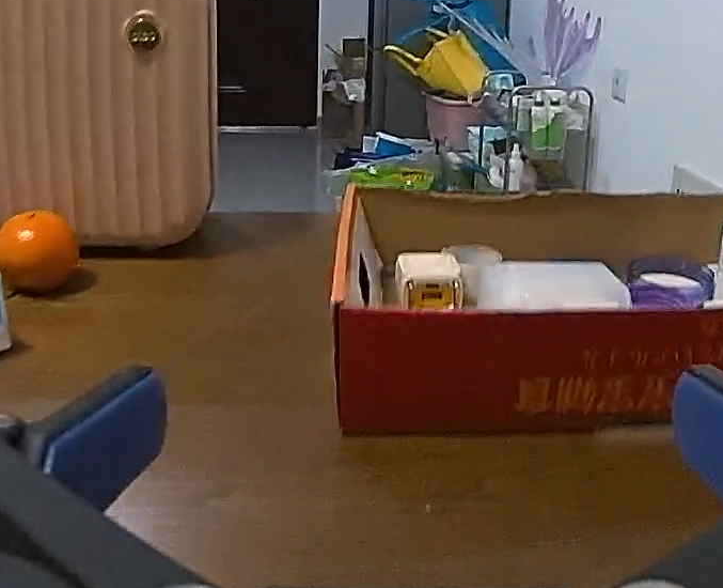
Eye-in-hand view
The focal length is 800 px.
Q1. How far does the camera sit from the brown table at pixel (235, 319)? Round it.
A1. 0.53m

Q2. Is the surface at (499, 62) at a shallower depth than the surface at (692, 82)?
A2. no

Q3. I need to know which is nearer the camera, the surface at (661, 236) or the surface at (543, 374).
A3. the surface at (543, 374)

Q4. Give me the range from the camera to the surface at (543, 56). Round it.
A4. 2.66m

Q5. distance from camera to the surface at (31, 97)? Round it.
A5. 0.57m

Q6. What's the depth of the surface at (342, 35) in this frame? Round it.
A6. 4.71m

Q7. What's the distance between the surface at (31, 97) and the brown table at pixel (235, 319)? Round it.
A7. 0.24m

